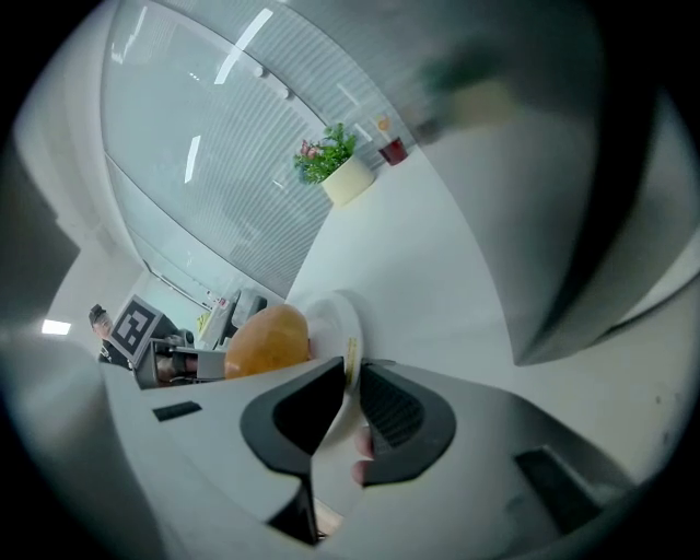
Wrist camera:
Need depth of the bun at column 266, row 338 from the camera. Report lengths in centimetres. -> 11.9
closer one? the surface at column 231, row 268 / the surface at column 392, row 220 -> surface at column 392, row 220
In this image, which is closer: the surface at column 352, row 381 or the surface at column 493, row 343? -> surface at column 493, row 343
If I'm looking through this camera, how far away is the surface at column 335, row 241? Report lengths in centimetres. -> 28.7
